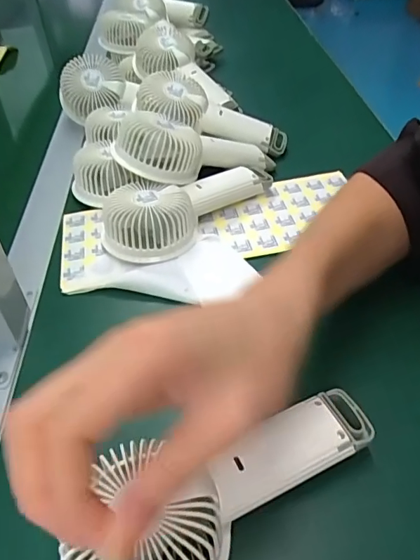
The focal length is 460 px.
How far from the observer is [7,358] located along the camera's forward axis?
35.8 centimetres

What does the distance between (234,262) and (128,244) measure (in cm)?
9.7

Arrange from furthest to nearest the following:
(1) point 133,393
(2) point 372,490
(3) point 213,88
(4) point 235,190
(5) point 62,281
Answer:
1. (3) point 213,88
2. (4) point 235,190
3. (5) point 62,281
4. (2) point 372,490
5. (1) point 133,393

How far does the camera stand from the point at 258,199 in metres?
0.480

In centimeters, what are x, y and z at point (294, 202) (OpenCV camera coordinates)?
(8.9, -8.2, 47.6)

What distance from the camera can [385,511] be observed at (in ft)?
1.025

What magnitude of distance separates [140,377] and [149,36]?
59.4 cm

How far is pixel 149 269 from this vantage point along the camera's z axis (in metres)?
0.403

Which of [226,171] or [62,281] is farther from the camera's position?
[226,171]

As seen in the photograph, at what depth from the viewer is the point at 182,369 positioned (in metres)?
0.179

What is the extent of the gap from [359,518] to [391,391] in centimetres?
9.0

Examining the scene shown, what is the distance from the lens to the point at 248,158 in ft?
1.653

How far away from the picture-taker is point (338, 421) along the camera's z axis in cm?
27.4

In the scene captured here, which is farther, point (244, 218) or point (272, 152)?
point (272, 152)

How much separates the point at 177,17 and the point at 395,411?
750 mm

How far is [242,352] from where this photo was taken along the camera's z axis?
0.194 meters

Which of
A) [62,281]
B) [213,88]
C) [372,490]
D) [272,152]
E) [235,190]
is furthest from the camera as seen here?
[213,88]

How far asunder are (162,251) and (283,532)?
238mm

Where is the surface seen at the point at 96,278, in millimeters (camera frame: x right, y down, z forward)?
(-99, -2, 405)

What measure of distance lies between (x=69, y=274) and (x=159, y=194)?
109 millimetres

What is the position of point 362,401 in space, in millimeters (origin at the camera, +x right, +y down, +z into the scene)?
(115, 91, 345)

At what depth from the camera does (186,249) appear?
1.381ft

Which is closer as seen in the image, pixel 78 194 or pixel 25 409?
pixel 25 409
